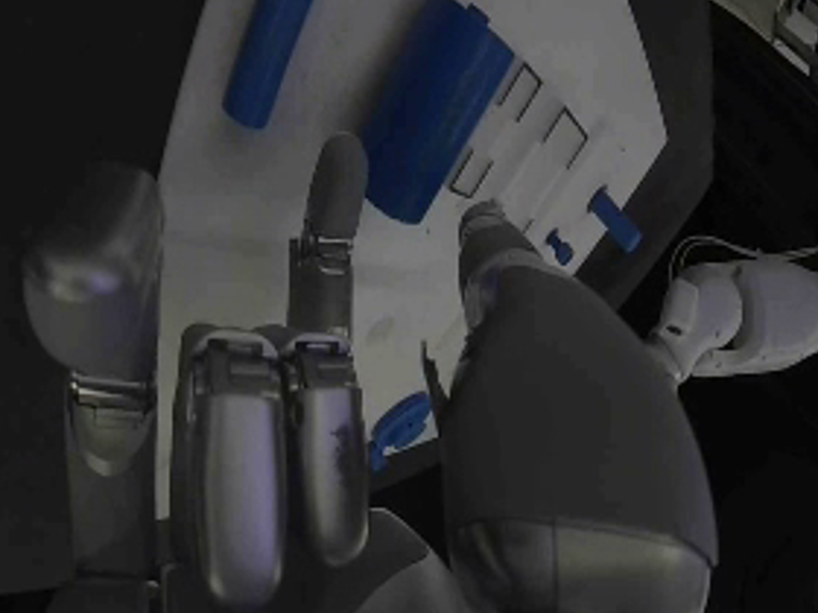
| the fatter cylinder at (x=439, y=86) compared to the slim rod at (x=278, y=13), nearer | The slim rod. |
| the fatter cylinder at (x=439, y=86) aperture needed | 31 millimeters. |
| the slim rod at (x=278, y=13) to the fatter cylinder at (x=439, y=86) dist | 51 millimeters. |
